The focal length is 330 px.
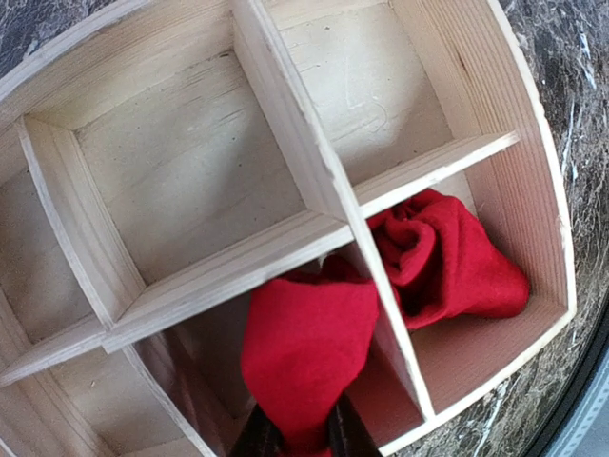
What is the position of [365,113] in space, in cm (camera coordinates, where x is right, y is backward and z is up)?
(2.8, -12.6, 4.7)

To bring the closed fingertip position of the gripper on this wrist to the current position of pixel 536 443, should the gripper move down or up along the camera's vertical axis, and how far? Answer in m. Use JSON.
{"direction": "down", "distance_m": 0.135}

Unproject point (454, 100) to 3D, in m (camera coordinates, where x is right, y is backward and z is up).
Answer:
(0.067, -0.121, 0.055)

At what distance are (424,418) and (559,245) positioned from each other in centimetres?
7.9

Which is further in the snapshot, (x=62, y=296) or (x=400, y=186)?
(x=62, y=296)

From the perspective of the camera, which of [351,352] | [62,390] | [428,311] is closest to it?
[351,352]

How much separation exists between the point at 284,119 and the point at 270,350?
0.065m

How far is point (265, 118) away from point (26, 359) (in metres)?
0.136

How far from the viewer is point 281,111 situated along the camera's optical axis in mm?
94

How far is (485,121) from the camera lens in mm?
109

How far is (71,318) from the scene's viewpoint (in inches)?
4.59

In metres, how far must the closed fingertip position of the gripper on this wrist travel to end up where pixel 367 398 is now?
0.031

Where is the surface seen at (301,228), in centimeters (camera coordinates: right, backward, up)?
(0.1, -9.8, 0.0)

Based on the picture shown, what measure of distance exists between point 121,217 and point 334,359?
0.095 metres

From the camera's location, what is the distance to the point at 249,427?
66 millimetres

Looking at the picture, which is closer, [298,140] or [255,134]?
[298,140]

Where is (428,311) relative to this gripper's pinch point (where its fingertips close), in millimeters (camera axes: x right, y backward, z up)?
(41, -7, 25)

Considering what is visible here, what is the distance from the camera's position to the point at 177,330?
0.408ft

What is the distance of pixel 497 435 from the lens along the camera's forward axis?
174 mm

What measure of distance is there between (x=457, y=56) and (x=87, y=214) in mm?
147

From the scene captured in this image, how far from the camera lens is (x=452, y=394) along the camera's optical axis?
97 millimetres

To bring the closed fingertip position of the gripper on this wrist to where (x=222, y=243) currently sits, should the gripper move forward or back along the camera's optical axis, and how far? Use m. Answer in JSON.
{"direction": "forward", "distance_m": 0.033}

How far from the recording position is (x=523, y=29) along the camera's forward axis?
0.135 m

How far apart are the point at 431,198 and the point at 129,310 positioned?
4.19 inches

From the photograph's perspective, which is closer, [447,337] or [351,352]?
[351,352]

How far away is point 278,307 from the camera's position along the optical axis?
0.074 meters

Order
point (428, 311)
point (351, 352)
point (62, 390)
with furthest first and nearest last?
1. point (62, 390)
2. point (428, 311)
3. point (351, 352)
